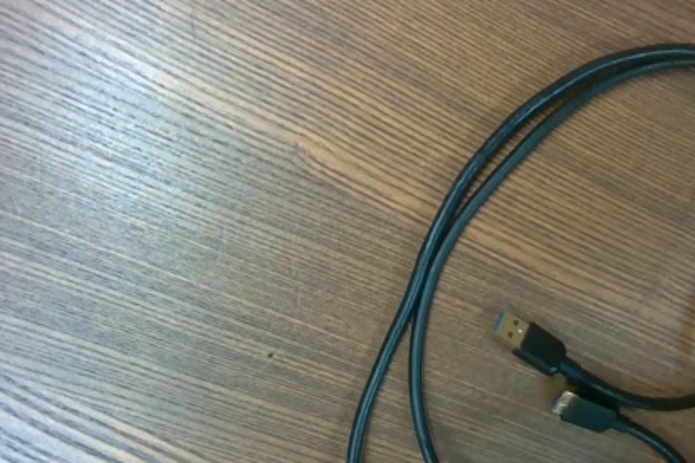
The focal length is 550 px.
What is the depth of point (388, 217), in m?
0.223
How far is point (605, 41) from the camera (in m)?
0.231
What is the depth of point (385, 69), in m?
0.219
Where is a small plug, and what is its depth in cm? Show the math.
Pixel: (526, 338)
Opposite edges: (497, 320), (561, 363)
Span in pixels = sqrt((561 - 497)^2 + (363 - 320)^2) = 77 px
Physical span: about 3.2 cm
Depth = focal length * physical span / span in pixels = 550 * 3.2 / 77 = 22.9 cm
